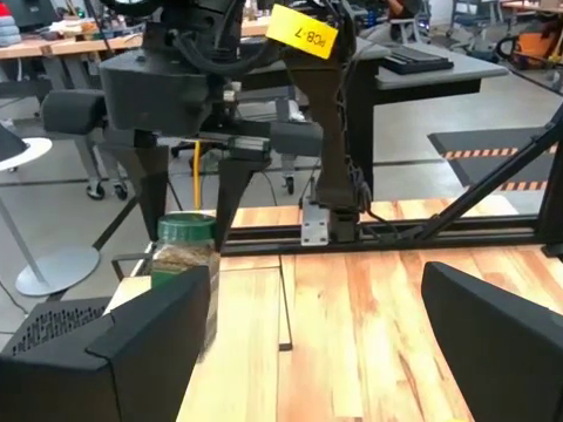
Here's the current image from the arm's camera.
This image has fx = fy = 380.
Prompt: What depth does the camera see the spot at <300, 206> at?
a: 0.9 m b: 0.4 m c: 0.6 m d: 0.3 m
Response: a: 0.9 m

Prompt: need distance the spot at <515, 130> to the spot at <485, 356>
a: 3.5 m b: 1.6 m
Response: a: 3.5 m

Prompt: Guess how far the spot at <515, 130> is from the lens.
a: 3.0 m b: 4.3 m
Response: a: 3.0 m

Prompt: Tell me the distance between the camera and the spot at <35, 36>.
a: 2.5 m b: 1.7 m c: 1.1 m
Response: a: 2.5 m

